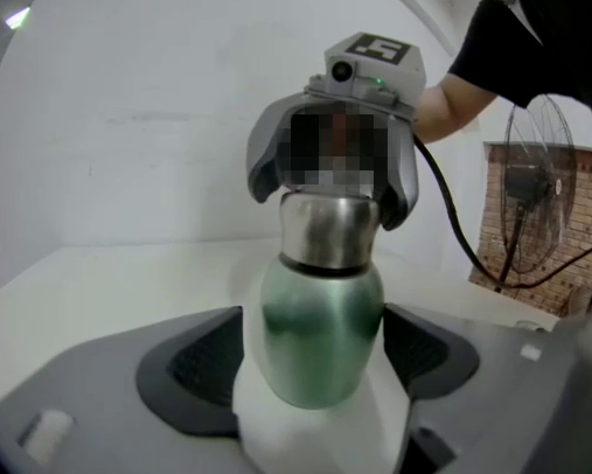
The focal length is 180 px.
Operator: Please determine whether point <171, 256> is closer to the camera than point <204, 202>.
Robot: yes
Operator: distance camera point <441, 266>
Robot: approximately 32.7 inches
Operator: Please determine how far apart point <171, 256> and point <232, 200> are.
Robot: approximately 7.4 inches
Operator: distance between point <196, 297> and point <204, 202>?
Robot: approximately 9.8 inches
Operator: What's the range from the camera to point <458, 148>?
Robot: approximately 25.1 inches
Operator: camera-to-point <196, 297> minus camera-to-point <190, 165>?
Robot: approximately -5.3 inches
